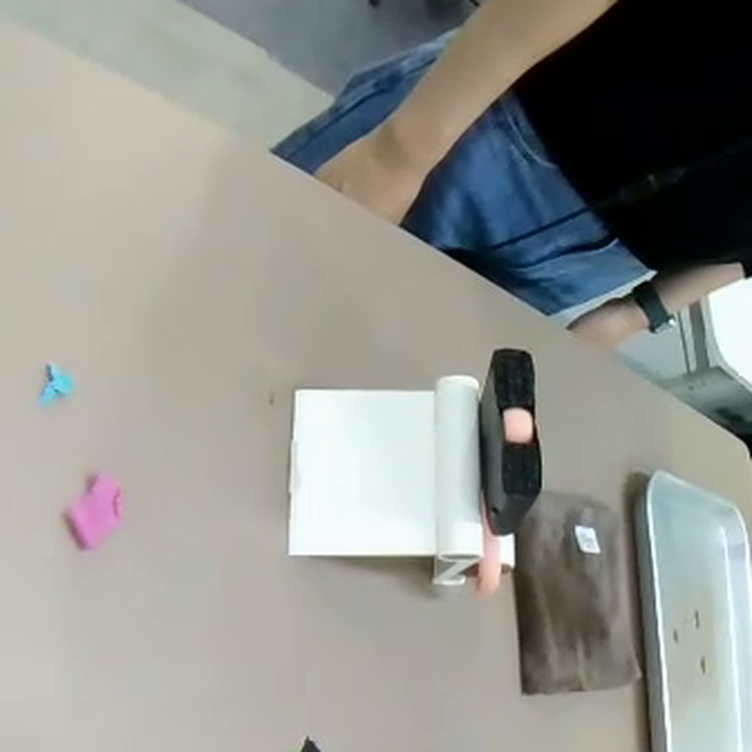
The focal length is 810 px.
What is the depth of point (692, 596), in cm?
91.4
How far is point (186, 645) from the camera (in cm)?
39.5
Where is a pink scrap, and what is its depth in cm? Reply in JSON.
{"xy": [92, 515], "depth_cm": 36.2}
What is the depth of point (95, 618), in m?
0.355
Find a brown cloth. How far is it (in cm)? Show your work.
Pixel: (569, 578)
Edges: (566, 496), (581, 690)
Size in pixels = √((581 - 566)² + (690 - 496)²) = 195 px
Actual size ≈ 16.8 cm
Distance = focal length · actual size / size in pixels = 810 · 16.8 / 195 = 69.8 cm
